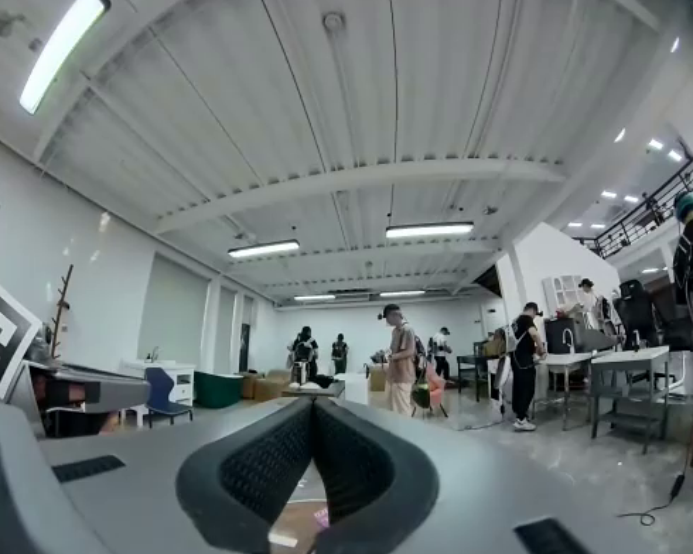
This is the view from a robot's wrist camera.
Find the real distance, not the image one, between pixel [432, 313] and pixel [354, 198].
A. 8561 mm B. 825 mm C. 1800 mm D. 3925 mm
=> D. 3925 mm
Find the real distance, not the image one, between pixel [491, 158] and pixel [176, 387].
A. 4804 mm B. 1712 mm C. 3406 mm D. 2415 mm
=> A. 4804 mm
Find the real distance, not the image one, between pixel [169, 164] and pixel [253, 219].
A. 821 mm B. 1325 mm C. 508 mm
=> B. 1325 mm
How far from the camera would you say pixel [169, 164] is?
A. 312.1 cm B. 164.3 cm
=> B. 164.3 cm
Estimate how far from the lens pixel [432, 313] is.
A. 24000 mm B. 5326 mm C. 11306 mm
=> B. 5326 mm
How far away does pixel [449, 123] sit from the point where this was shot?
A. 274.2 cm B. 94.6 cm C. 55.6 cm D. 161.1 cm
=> D. 161.1 cm
